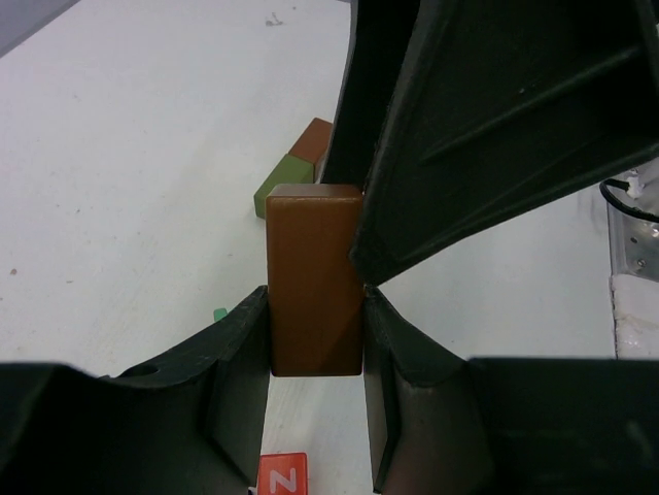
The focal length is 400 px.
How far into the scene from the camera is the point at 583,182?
107 millimetres

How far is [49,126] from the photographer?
1.362 ft

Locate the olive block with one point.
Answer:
[276,186]

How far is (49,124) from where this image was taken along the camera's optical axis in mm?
417

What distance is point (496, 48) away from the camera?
0.310ft

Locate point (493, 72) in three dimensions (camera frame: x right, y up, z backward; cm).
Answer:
(3.9, 4.4, -9.8)

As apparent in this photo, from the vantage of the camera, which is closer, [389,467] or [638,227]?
[389,467]

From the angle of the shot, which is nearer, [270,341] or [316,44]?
[270,341]

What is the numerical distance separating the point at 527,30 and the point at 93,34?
0.587 metres

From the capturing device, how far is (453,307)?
34.5 centimetres

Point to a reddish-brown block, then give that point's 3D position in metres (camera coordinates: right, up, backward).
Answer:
[312,139], at (-0.023, 0.108, -0.393)

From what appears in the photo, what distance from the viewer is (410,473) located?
6.4 centimetres

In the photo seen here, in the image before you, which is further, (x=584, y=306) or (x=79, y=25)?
(x=79, y=25)

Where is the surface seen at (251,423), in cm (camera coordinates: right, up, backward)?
(-2.2, -4.5, -10.5)

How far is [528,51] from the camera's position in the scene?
0.096 meters

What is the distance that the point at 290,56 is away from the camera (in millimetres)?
515

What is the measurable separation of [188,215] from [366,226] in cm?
29.5

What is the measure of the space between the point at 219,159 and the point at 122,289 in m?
0.161

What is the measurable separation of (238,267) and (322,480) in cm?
17.8

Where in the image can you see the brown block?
(314, 278)
